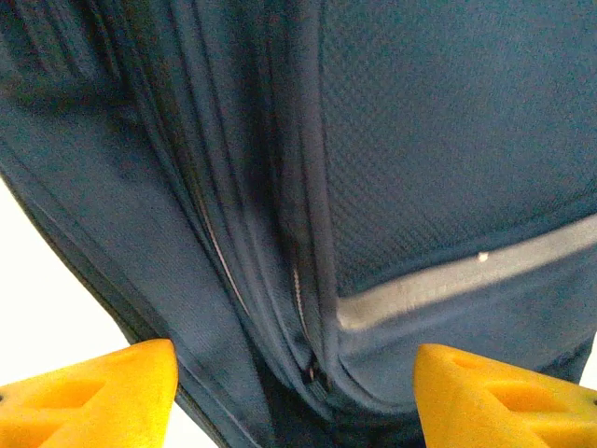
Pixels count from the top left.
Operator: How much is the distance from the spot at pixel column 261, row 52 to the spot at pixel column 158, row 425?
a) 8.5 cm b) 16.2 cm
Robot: a)
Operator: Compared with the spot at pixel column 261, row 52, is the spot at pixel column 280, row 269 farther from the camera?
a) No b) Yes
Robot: b)
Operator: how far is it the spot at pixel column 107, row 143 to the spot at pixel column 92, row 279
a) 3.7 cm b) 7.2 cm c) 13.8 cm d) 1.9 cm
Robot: a)
